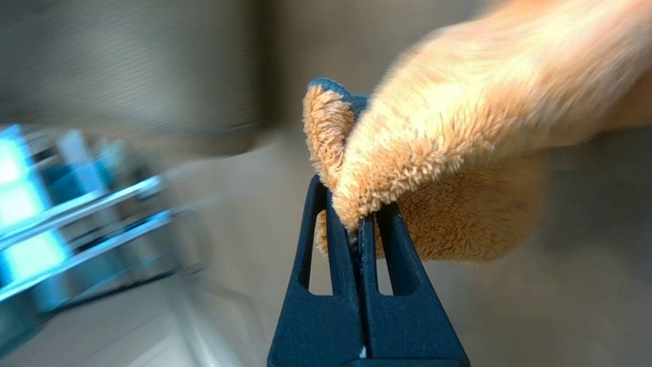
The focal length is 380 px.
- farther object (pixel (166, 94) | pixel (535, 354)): pixel (166, 94)
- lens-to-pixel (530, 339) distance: 253 mm
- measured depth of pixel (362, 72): 269 mm
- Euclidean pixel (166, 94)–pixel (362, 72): 161 mm
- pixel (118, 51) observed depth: 279 mm
